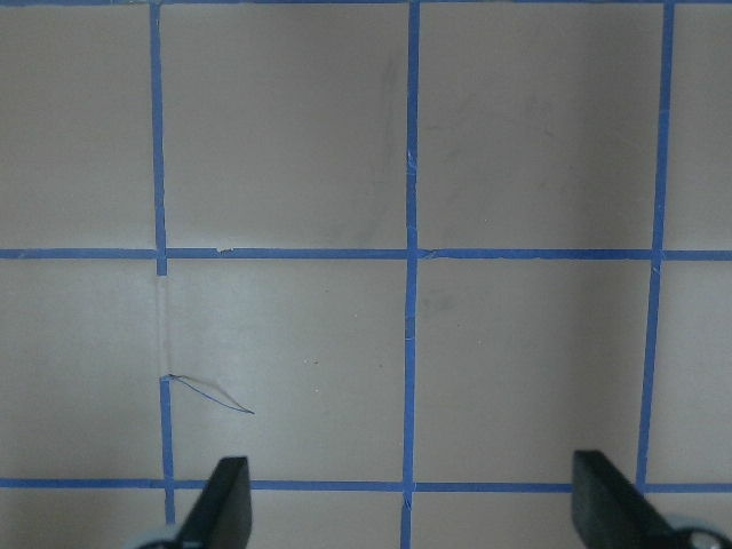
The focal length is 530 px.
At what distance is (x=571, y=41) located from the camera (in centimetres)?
49.6

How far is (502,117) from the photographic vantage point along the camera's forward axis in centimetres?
50.5

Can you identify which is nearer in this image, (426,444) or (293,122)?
(293,122)

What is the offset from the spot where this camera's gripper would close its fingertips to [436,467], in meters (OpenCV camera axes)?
(0.058, 0.140, 0.384)

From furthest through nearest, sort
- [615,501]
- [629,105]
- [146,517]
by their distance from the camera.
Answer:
[146,517], [629,105], [615,501]

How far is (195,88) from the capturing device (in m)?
0.504

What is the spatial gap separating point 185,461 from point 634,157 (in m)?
0.537

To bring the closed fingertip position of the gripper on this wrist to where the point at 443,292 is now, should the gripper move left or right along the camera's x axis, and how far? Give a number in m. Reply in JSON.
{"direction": "right", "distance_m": 0.062}

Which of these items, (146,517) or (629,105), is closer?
(629,105)

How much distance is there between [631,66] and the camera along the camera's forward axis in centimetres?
49.8

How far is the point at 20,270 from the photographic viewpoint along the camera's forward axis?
525mm

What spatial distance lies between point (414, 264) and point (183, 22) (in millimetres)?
316

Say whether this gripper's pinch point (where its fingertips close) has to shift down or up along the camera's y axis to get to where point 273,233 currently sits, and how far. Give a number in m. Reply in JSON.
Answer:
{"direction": "up", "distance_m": 0.097}

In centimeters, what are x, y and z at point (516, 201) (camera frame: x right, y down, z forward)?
(14.3, -7.0, 51.4)

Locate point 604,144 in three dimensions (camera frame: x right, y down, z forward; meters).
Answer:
(0.225, -0.124, 0.507)

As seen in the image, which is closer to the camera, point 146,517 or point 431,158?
point 431,158

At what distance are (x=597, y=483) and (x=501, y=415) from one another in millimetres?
426

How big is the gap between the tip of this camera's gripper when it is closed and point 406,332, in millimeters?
370

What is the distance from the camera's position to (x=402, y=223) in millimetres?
517

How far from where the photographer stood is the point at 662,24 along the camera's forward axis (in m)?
0.493

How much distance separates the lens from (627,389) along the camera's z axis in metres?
0.534

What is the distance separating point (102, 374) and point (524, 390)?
0.425m

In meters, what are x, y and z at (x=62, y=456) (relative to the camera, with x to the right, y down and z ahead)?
(-0.316, 0.188, 0.546)

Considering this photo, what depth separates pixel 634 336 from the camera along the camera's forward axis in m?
0.528

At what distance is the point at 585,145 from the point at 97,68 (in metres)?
0.468

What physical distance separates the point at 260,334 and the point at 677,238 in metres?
0.420

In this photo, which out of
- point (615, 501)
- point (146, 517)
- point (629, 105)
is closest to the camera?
point (615, 501)
